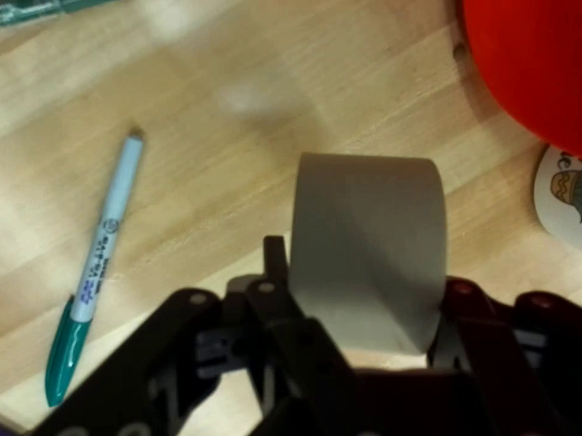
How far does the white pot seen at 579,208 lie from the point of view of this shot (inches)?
Close to 8.9 in.
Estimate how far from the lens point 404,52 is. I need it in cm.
I'd estimate 21.9 cm.
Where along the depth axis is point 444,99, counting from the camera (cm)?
Maybe 23.2 cm.
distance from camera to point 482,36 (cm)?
Roughly 20.0 cm.
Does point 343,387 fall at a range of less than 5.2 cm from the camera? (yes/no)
No
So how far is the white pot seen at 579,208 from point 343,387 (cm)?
It comes to 20.0 cm.
